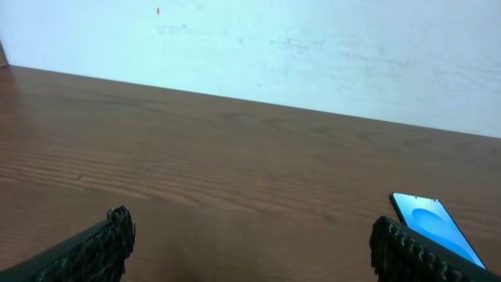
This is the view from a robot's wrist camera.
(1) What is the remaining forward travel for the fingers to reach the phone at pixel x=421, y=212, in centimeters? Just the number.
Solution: 20
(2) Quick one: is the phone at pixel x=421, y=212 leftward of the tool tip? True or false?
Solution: False.
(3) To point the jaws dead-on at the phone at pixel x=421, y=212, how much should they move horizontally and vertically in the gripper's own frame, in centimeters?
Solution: 24 to the right, 17 down
